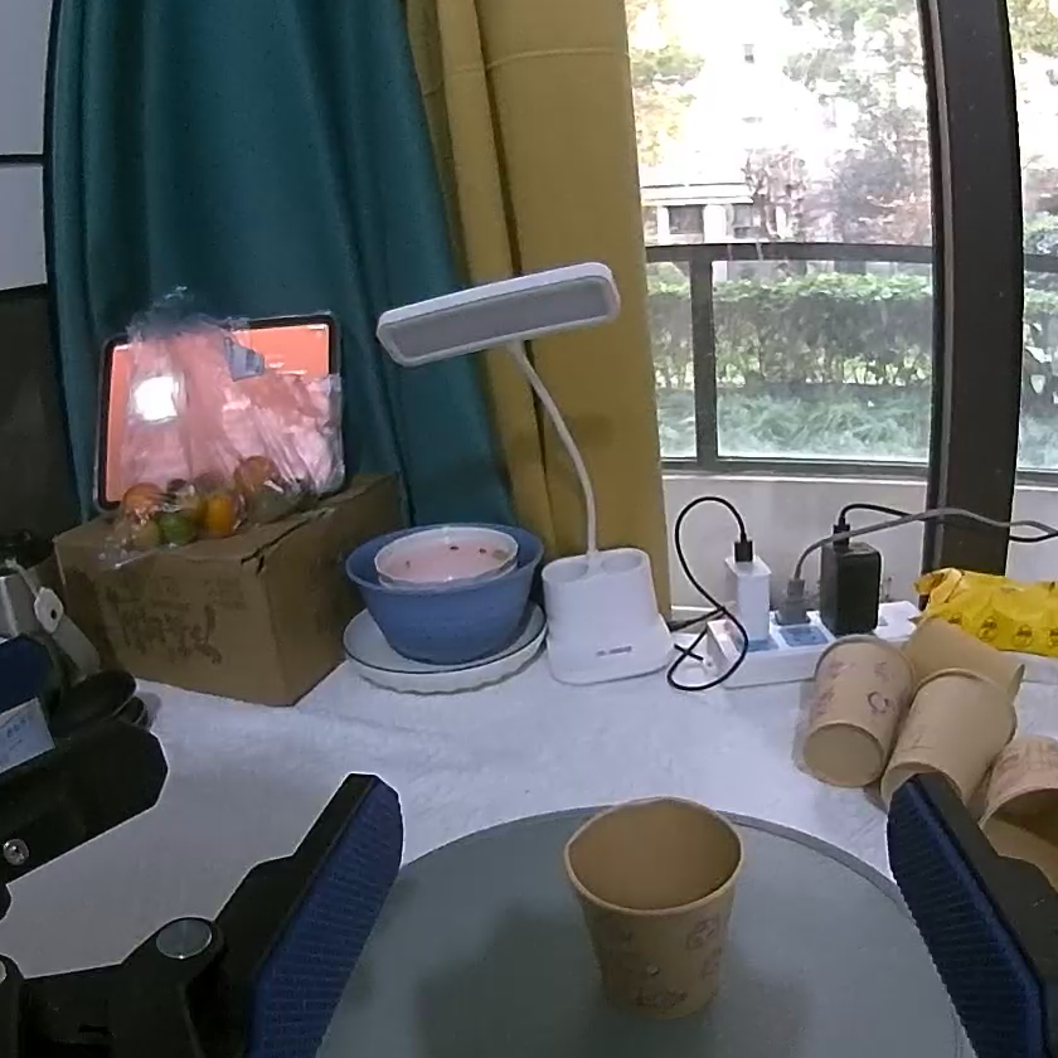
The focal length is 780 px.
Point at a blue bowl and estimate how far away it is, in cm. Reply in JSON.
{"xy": [446, 598], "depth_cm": 57.2}
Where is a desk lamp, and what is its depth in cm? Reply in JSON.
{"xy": [577, 554], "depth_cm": 67.4}
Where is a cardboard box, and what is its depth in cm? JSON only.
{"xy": [221, 603], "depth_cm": 53.3}
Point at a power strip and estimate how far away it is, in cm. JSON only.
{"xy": [781, 636], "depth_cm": 61.8}
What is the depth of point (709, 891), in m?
0.324
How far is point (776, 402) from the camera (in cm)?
203.4
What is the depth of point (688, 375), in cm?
205.1
